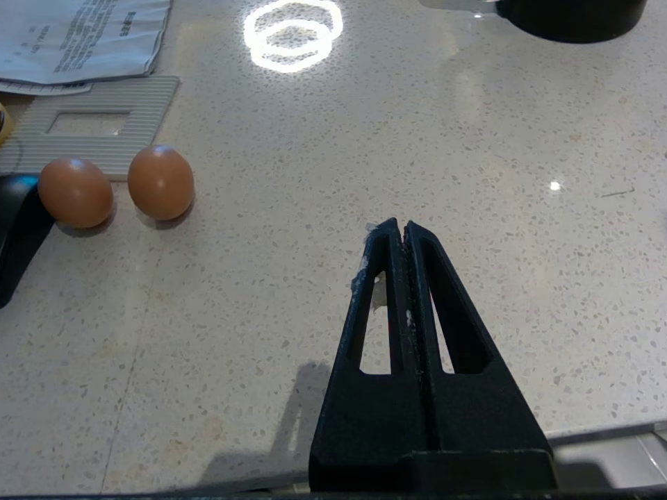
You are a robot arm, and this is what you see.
- the surface at (44, 119) depth: 42 centimeters
- the surface at (540, 368) camera range: 25 centimeters
- measured depth of the surface at (654, 301): 26 centimeters
- the surface at (636, 48) camera range: 38 centimeters
- the surface at (158, 103) distance to camera: 42 centimeters
- measured distance the surface at (654, 301) to the surface at (44, 119): 51 centimeters
- the surface at (649, 196) depth value: 30 centimeters
